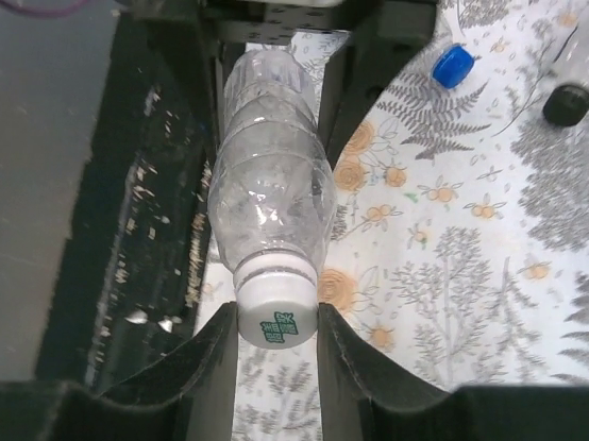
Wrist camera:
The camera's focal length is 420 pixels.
**In this image, is the white cap seen at x=274, y=284 narrower than 0.01 m?**
nope

**teleop here, will the bottle cap seen at x=570, y=101 fit between the pads at 0.07 m open?**
yep

**whats closer to the camera the blue cap seen at x=454, y=66 or the white cap seen at x=274, y=284**
white cap

